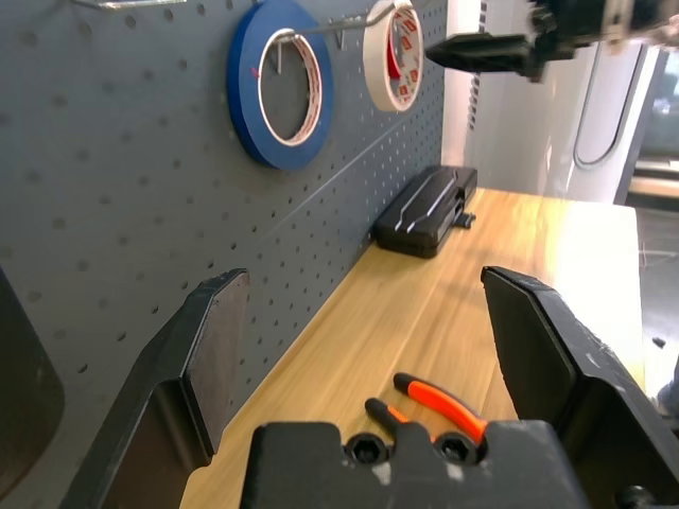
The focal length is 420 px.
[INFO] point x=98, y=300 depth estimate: 0.21 m
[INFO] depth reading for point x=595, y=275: 0.44 m
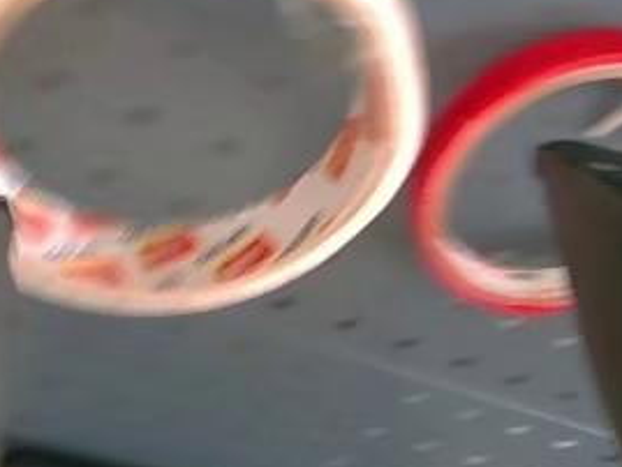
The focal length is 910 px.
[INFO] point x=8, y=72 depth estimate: 0.22 m
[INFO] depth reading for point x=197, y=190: 0.26 m
